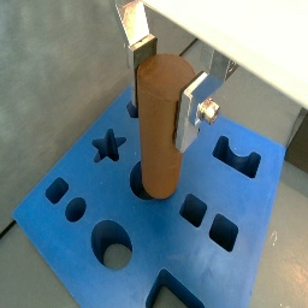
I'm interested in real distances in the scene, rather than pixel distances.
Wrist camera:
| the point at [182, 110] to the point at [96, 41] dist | 26 cm |
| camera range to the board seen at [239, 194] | 20 cm |
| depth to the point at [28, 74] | 26 cm |
